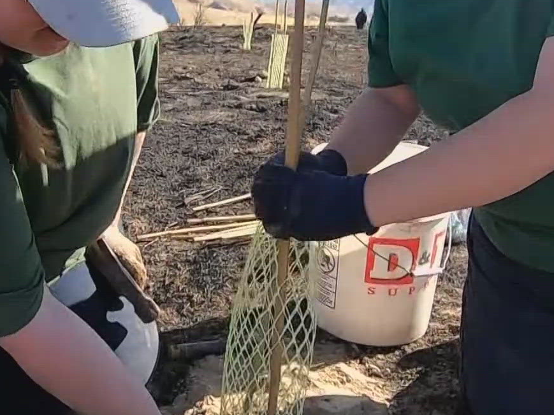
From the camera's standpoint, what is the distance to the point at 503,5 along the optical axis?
1384mm

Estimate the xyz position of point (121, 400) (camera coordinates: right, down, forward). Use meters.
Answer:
(-0.28, 0.34, 1.48)

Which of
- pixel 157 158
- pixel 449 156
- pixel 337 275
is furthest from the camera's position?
pixel 157 158

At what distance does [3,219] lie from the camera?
1.25 m

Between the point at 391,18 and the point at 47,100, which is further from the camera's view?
the point at 391,18

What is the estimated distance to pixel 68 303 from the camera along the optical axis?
1.92m

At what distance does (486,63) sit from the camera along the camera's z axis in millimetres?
1449

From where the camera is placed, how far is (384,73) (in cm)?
176

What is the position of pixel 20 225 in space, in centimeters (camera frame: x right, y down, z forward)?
(-40, 3, 128)

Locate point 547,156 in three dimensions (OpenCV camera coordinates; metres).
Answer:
(0.38, -0.07, 1.22)

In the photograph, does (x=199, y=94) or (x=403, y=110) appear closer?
(x=403, y=110)

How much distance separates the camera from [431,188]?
4.12ft

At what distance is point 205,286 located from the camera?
255 centimetres

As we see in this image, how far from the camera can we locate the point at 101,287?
6.51ft

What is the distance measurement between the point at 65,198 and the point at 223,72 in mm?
4402

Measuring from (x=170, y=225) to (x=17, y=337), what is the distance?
5.21 ft

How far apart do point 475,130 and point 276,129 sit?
290 centimetres

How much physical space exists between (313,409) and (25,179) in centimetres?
92

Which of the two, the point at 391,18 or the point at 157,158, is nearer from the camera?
the point at 391,18

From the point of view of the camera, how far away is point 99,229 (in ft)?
5.60

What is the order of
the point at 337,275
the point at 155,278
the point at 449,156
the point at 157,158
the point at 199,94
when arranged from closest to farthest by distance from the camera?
the point at 449,156 → the point at 337,275 → the point at 155,278 → the point at 157,158 → the point at 199,94

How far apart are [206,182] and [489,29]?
201 centimetres

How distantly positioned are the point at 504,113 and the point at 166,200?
2.08 m
